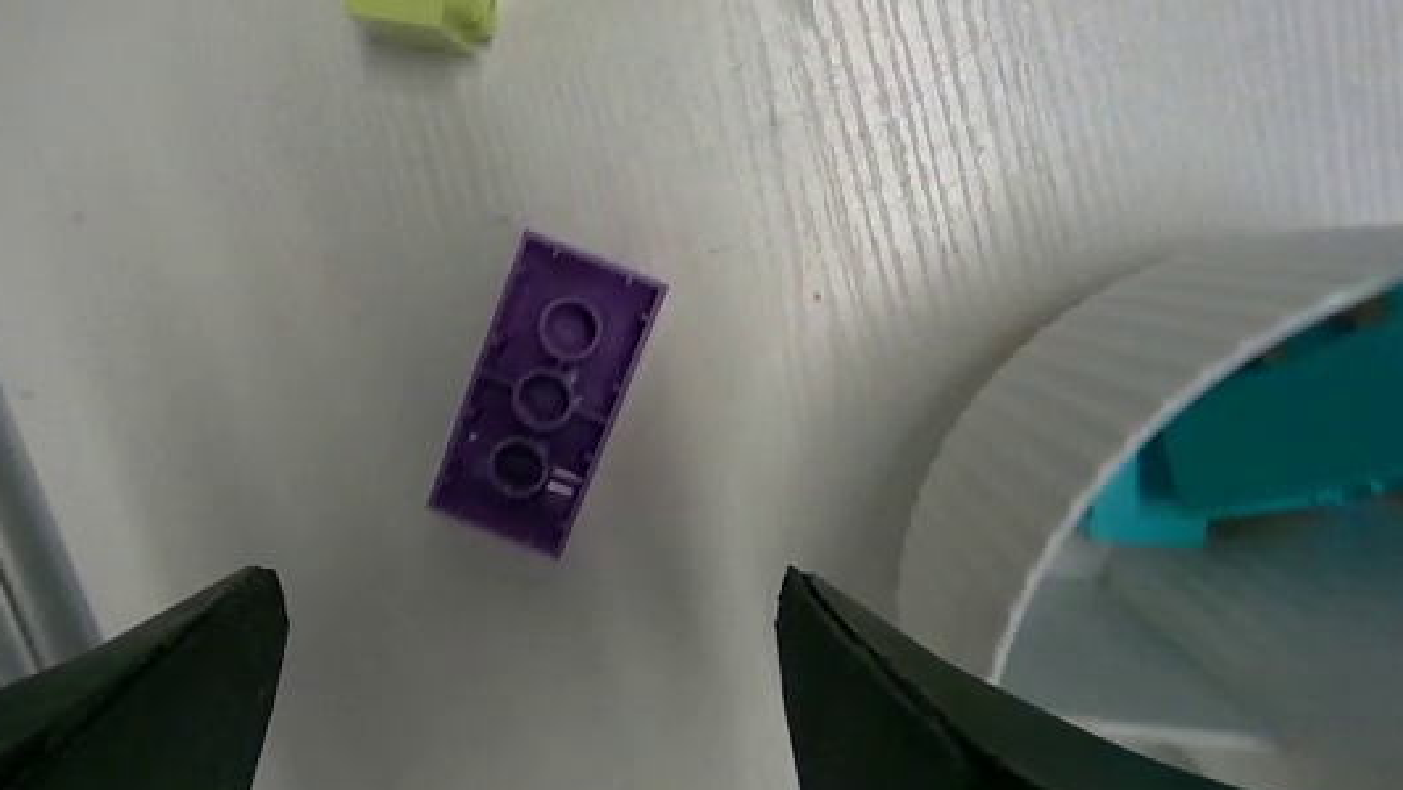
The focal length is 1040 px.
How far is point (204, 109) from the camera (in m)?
0.233
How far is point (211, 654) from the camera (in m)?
0.122
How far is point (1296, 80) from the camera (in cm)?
20.7
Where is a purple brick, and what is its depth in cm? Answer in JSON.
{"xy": [575, 317], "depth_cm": 21.5}
